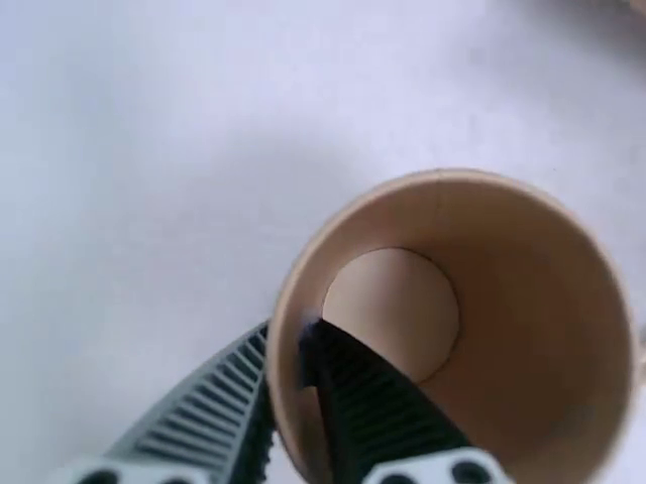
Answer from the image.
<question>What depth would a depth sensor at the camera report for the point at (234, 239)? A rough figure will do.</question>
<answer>0.19 metres.</answer>
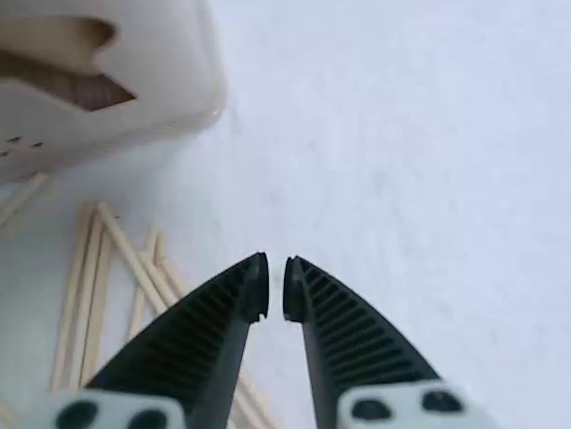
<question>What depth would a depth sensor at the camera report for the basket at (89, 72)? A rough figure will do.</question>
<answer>0.14 metres.</answer>
